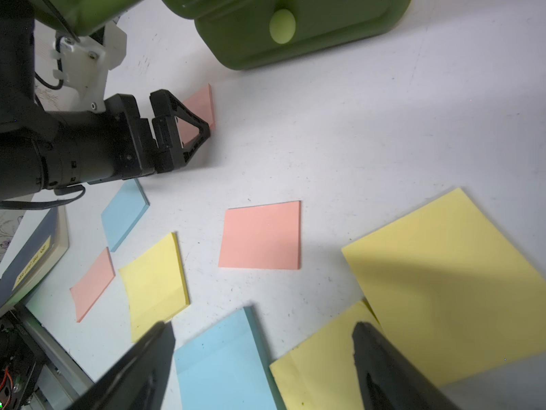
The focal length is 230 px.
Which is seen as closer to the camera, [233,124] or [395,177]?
[395,177]

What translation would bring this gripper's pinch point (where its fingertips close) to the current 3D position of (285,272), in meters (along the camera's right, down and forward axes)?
(0.015, -0.001, 0.085)

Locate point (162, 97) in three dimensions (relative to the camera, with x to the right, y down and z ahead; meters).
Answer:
(-0.103, -0.093, 0.205)

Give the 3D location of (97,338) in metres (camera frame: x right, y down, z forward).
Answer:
(-0.203, 0.143, 0.251)

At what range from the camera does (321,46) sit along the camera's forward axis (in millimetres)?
230

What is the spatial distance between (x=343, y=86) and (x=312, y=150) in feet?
0.20

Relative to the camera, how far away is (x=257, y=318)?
17.9 centimetres

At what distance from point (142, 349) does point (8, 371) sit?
410mm

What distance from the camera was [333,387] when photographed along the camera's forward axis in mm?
142

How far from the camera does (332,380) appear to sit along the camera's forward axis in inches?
5.64

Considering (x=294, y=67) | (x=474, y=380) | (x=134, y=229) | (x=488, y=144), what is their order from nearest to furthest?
(x=474, y=380) → (x=488, y=144) → (x=294, y=67) → (x=134, y=229)

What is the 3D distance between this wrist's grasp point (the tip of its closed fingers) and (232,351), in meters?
0.09

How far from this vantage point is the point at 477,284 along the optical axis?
0.13 m

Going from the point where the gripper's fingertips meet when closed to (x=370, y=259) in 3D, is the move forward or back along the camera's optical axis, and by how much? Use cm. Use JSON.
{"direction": "forward", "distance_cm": 5.8}

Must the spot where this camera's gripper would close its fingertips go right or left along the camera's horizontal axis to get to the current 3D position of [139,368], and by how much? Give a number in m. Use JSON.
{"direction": "left", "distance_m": 0.040}

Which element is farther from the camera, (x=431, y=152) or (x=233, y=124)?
(x=233, y=124)

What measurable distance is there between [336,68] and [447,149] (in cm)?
12.1

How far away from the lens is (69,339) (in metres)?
0.27

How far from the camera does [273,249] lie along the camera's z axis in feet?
0.62

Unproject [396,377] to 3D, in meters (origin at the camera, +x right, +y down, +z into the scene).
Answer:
(0.034, 0.044, 0.066)

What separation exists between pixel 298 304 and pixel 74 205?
1.440 feet

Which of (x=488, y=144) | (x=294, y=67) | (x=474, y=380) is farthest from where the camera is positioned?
(x=294, y=67)

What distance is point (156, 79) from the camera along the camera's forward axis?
1.294 feet

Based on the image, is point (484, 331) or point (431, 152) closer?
point (484, 331)

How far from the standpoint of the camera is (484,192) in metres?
0.14

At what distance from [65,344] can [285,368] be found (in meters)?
0.30

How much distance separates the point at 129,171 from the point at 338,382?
22.7cm
